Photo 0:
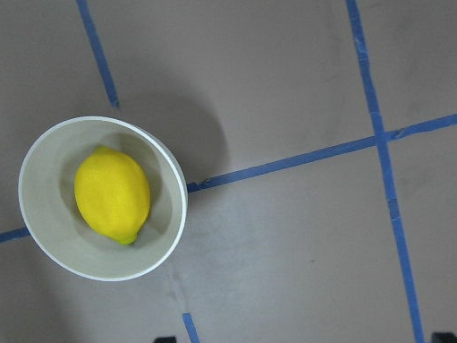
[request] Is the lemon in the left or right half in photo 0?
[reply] left
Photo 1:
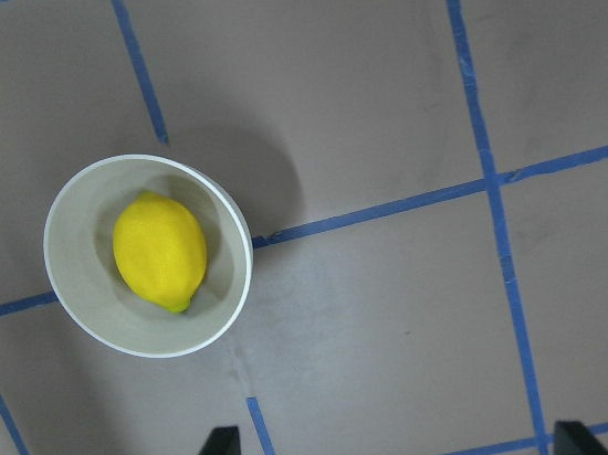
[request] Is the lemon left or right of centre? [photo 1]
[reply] left
